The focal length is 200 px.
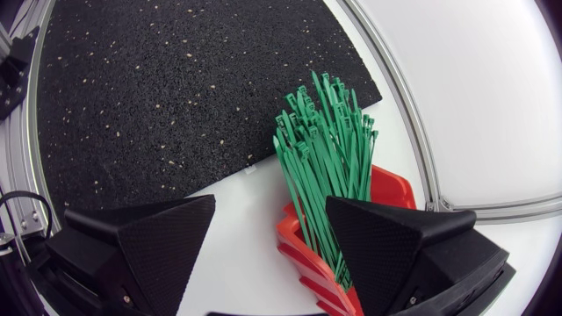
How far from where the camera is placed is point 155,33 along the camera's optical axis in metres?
0.212

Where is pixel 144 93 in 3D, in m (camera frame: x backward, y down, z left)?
(-0.200, -0.067, 0.156)

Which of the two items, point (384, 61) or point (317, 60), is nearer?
point (317, 60)

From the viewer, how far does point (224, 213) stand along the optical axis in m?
0.229

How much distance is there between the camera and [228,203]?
234 mm

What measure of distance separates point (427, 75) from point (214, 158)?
48.5cm

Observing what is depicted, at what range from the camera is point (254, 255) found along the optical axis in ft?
0.766

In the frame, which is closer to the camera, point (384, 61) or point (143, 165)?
point (143, 165)

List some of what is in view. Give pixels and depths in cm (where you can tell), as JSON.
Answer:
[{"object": "red box", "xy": [386, 188], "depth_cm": 21.4}, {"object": "ties", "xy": [320, 149]}, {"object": "speckled black mat", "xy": [176, 88], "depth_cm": 21.8}]

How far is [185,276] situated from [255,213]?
176 millimetres

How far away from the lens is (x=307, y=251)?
15.5 centimetres

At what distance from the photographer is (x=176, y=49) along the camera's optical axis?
8.75 inches

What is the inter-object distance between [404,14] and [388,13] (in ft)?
0.148

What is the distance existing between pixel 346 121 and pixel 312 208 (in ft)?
0.316

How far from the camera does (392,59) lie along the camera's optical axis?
0.385 metres

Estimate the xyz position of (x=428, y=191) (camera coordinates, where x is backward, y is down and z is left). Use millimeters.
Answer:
(-409, 118, -422)

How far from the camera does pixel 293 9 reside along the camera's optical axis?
1.036 ft

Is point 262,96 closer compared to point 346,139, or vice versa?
point 346,139
